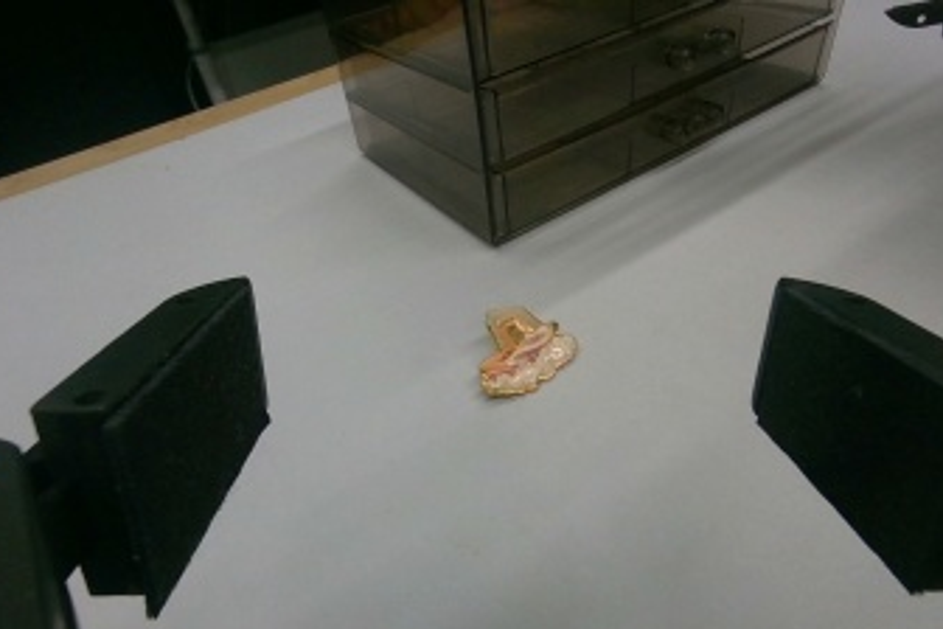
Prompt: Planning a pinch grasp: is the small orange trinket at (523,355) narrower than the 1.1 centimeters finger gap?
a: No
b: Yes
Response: a

